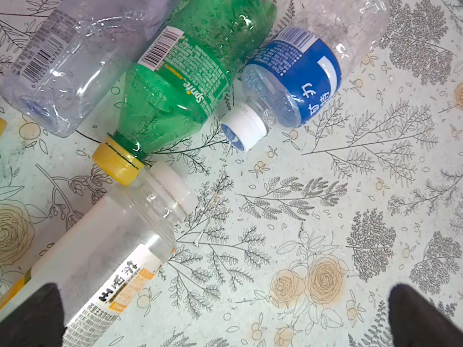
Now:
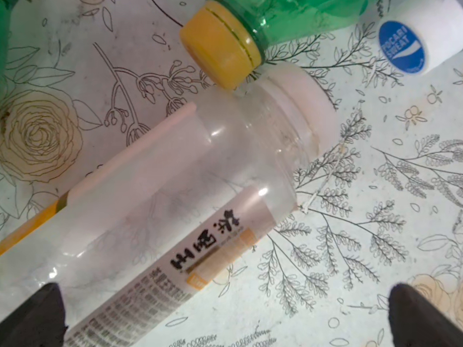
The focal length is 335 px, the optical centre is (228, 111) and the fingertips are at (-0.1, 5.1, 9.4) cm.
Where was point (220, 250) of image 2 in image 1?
[128, 285]
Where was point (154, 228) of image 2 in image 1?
[92, 278]
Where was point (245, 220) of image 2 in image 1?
[141, 264]
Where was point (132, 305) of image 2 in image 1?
[80, 332]
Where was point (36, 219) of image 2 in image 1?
[10, 291]
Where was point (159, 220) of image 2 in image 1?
[95, 272]
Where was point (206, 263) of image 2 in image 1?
[121, 294]
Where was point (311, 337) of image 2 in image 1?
[213, 330]
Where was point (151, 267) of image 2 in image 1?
[87, 304]
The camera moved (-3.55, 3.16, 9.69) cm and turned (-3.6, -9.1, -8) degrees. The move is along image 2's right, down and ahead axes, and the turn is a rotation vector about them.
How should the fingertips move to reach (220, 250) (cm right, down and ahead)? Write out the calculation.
Match in image 1: (128, 285)
Lens distortion: small
With the camera's turn undone = (128, 285) rotated by (3.6, 9.1, 8) degrees = (166, 242)
Parallax in x = 166 - 220 = -54 px
Pixels from centre = 166 - 228 = -62 px
Depth = (focal length × move right - pixels from centre × move ahead) / parallax = (335 × (-3.55) - (-62) × 9.69) / (-54) = (-1189.25 - (-600.78)) / (-54) = -588.47 / (-54) = 10.9 cm
Right of the camera ≈ -0.3 cm
Down from the camera ≈ 4.2 cm
From the fingertips = (right, down, depth) - fingertips = (-0.3, 4.2, 10.9) - (-0.1, 5.1, 9.4) = (-0.2, -0.9, 1.5) cm
Between the fingers? no
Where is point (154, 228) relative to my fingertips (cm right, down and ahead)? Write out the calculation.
Match in image 1: (92, 278)
Lens distortion: small, but non-square pixels can throw off triangulation
Depth ≈ 10.8 cm
Right of the camera ≈ -2.4 cm
Down from the camera ≈ 3.5 cm
From the fingertips = (right, down, depth) - fingertips = (-2.4, 3.5, 10.8) - (-0.1, 5.1, 9.4) = (-2.3, -1.6, 1.4) cm
Between the fingers? no
